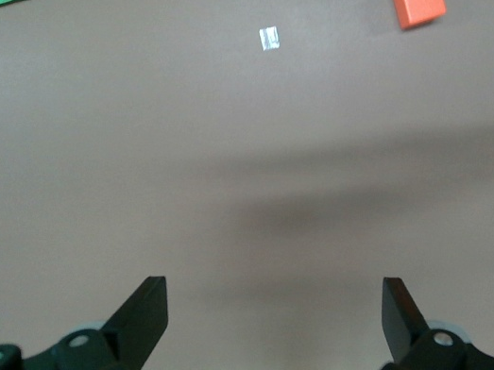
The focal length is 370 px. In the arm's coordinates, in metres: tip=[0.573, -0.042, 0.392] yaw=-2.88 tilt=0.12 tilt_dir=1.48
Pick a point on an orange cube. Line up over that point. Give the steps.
Orange cube: at (418, 1)
Going straight down, the gripper lands at: (302, 134)
Gap right in the image ≈ 0.155 m
Gap up in the image ≈ 0.180 m
Image right, in the arm's axes = (cos(yaw), sin(yaw)) = (cos(-2.88), sin(-2.88)) = (-0.966, -0.259)
Image up, in the arm's axes = (-sin(yaw), cos(yaw)) = (0.259, -0.966)
Move = gap right * image right + gap up * image up = 0.155 * (-0.966, -0.259) + 0.180 * (0.259, -0.966) = (-0.103, -0.214) m
Goal = tip + move = (0.573, -0.042) + (-0.103, -0.214) = (0.470, -0.256) m
Distance to move = sqrt((-0.103)^2 + (-0.214)^2) = 0.237 m
Already lined up (within 0.02 m)? 0.237 >= 0.02, so no
